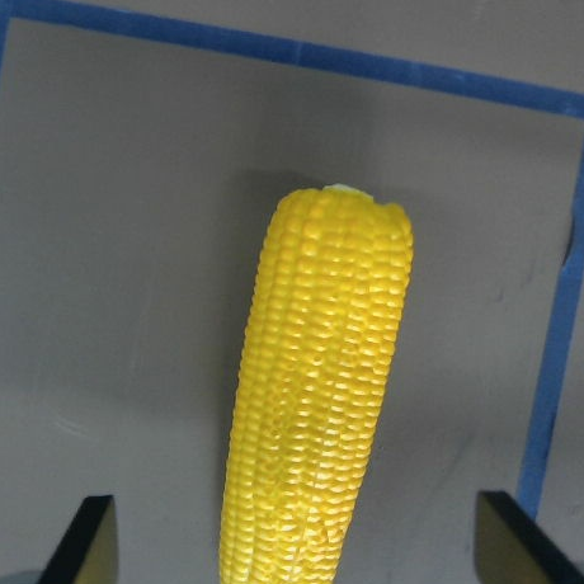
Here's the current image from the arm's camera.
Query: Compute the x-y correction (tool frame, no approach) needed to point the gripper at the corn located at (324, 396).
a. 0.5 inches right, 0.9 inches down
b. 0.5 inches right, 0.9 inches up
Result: b
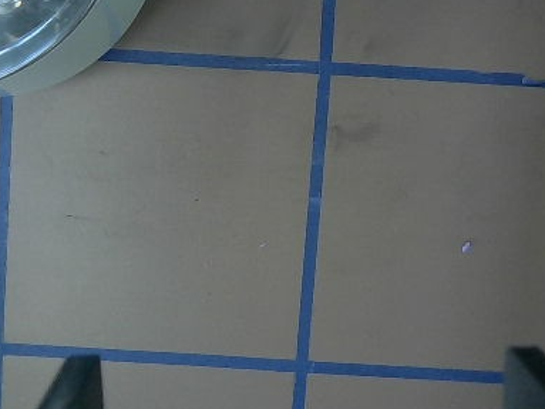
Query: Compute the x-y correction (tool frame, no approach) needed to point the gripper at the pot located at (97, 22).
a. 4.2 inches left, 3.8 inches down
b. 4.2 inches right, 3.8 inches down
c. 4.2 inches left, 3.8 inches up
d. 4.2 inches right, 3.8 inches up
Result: c
